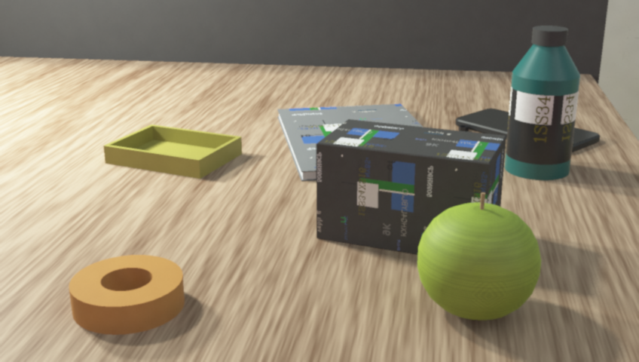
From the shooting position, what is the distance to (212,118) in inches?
35.91

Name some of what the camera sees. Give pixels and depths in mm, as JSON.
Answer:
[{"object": "bottle", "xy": [542, 108], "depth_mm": 696}, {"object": "tray", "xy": [173, 145], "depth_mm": 808}, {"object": "box", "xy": [400, 180], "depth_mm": 560}]

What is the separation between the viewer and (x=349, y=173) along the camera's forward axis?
57.3cm

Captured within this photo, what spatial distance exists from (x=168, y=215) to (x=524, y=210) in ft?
0.95

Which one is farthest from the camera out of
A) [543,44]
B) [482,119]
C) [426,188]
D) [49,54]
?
[49,54]

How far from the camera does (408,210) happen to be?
56.5cm

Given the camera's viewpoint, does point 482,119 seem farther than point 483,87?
No

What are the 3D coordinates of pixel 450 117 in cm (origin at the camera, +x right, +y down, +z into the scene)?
(15.1, -7.3, 91.4)

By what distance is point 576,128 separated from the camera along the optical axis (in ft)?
2.76

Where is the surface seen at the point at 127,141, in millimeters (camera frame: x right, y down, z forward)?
(-190, -39, 788)

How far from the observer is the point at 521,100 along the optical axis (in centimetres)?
70.5

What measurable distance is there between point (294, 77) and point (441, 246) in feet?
2.22

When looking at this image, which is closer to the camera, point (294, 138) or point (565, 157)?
point (565, 157)

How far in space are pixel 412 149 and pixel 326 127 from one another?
29.1 cm

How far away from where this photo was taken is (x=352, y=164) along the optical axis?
1.871 ft

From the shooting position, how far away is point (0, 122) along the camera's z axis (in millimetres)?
901

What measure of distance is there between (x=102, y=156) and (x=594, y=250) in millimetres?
470

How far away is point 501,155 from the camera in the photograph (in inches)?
22.81
